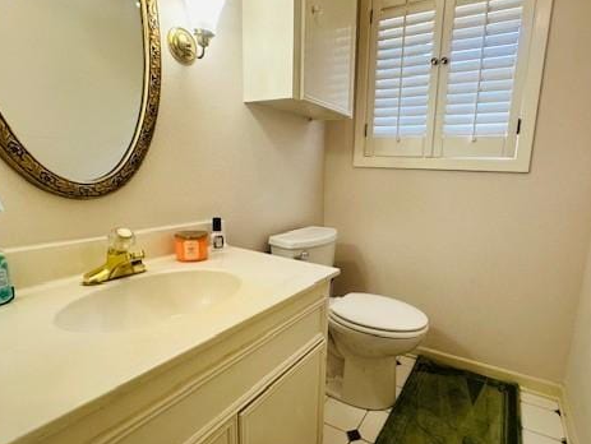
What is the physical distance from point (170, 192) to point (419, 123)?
4.01ft

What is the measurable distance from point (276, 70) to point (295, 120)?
0.40 m

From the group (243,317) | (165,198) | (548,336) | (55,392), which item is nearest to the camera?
(55,392)

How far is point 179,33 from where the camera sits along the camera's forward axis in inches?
43.3

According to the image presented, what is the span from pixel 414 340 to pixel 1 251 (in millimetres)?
1261

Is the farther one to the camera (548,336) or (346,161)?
(346,161)

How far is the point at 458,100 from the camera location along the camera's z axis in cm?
151

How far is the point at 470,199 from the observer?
60.4 inches

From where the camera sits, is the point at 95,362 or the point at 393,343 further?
the point at 393,343

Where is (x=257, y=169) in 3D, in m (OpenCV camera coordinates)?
(-0.15, -0.23, 1.46)

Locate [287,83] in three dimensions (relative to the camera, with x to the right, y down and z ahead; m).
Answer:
(-0.02, -0.50, 1.23)

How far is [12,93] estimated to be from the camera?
82 centimetres

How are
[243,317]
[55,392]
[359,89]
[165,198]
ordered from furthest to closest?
1. [359,89]
2. [165,198]
3. [243,317]
4. [55,392]

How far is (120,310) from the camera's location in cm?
91

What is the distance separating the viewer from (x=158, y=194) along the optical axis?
1.12m

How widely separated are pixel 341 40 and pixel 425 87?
48 cm

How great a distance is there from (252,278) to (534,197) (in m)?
1.31

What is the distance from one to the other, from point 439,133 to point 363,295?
2.91 feet

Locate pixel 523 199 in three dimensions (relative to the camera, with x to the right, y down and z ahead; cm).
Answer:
(106, -10, 141)

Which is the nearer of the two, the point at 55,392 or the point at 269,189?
the point at 55,392

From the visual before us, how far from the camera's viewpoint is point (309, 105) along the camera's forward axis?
54.3 inches

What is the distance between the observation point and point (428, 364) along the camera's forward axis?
171cm

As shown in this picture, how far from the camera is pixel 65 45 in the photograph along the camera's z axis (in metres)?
0.89
